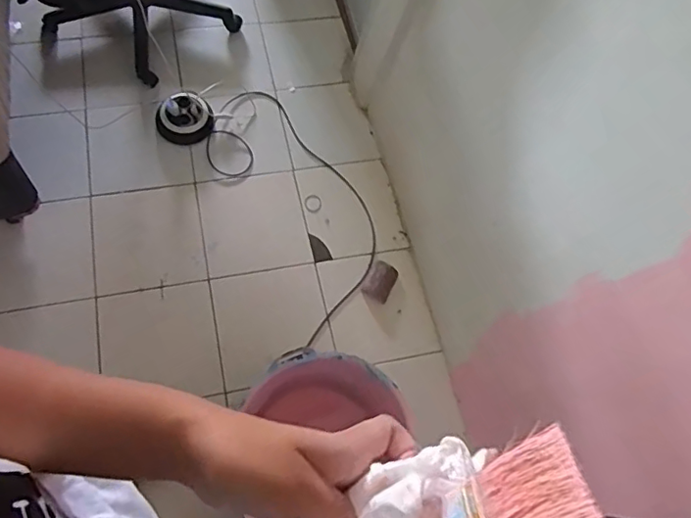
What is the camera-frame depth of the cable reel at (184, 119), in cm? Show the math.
Edge pixels: (154, 119), (214, 119)
True size across the view ≈ 18.5 cm
Apparent size = 214 − 154 = 60 px
Focal length ≈ 560 px
Distance = focal length × true size ÷ apparent size = 560 × 18.5 ÷ 60 = 172.7 cm
